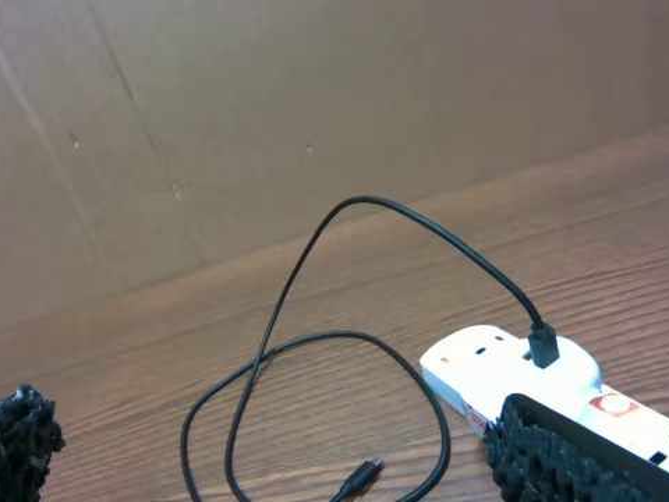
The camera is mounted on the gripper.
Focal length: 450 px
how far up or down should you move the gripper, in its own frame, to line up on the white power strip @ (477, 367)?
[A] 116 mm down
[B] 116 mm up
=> A
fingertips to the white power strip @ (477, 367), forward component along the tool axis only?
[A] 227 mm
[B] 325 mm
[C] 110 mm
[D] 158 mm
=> D
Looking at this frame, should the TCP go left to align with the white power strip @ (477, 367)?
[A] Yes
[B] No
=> B
